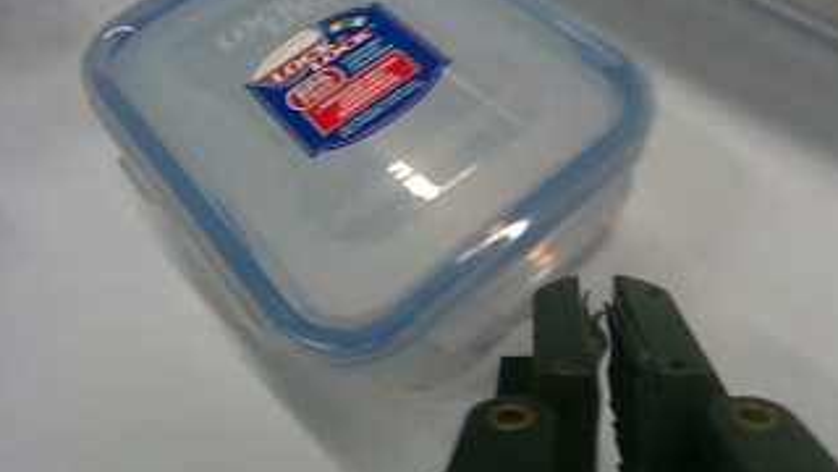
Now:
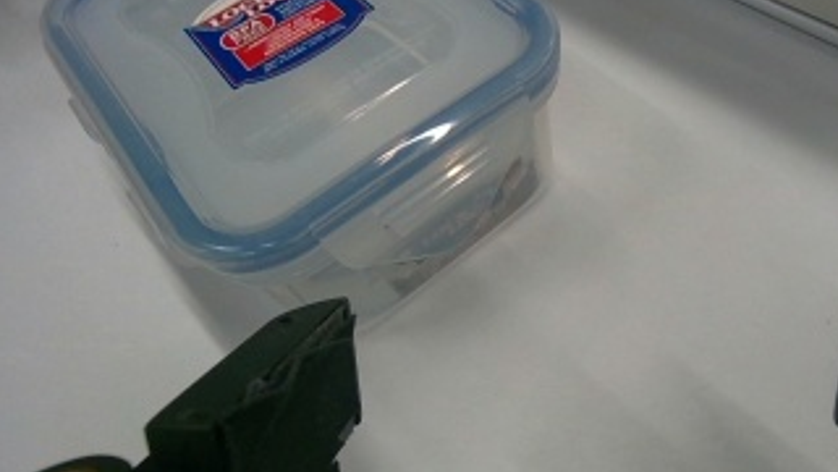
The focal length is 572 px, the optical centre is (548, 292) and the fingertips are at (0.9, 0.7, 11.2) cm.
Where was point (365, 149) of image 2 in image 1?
[465, 227]
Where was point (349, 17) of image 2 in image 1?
[426, 71]
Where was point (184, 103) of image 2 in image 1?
[258, 173]
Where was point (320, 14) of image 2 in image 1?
[394, 68]
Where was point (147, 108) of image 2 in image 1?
[217, 178]
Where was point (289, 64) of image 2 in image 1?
[368, 127]
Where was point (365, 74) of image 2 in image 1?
[454, 140]
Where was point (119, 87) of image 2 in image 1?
[181, 152]
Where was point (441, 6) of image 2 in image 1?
[525, 59]
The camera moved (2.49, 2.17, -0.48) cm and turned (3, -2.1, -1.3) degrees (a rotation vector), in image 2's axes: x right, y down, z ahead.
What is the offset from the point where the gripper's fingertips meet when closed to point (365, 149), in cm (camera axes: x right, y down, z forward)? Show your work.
Match in image 1: (465, 227)
Lens distortion: small
Corrected for the turn = (465, 227) rotated by (-3, 2.1, 1.3) degrees = (488, 256)
Shift in x = 488 − 365 = 123 px
Pixels from centre = 488 − 548 = -60 px
Depth = (focal length × move right − pixels from centre × move ahead) ÷ shift = (572 × 2.49 − (-60) × (-0.48)) ÷ 123 = (1424.28 − 28.8) ÷ 123 = 1395.48 ÷ 123 = 11.3 cm
Right of the camera = (x − centre x) × depth ÷ focal length = (365 − 548) × 11.3 ÷ 572 = -3.6 cm
Down from the camera = (y − centre y) × depth ÷ focal length = (149 − 292) × 11.3 ÷ 572 = -2.8 cm
Offset = (right, down, depth) − fingertips = (-3.6, -2.8, 11.3) − (0.9, 0.7, 11.2) = (-4.5, -3.5, 0.1) cm
Would the fingertips close on that exact spot? no
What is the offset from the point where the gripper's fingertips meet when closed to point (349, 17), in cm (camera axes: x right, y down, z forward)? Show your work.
Match in image 1: (426, 71)
Lens distortion: small
Corrected for the turn = (426, 71) rotated by (-3, 2.1, 1.3) degrees = (454, 104)
Shift in x = 454 − 349 = 105 px
Pixels from centre = 454 − 548 = -94 px
Depth = (focal length × move right − pixels from centre × move ahead) ÷ shift = (572 × 2.49 − (-94) × (-0.48)) ÷ 105 = (1424.28 − 45.12) ÷ 105 = 1379.16 ÷ 105 = 13.1 cm
Right of the camera = (x − centre x) × depth ÷ focal length = (349 − 548) × 13.1 ÷ 572 = -4.6 cm
Down from the camera = (y − centre y) × depth ÷ focal length = (17 − 292) × 13.1 ÷ 572 = -6.3 cm
Offset = (right, down, depth) − fingertips = (-4.6, -6.3, 13.1) − (0.9, 0.7, 11.2) = (-5.5, -7.0, 1.9) cm
Would the fingertips close on that exact spot? no
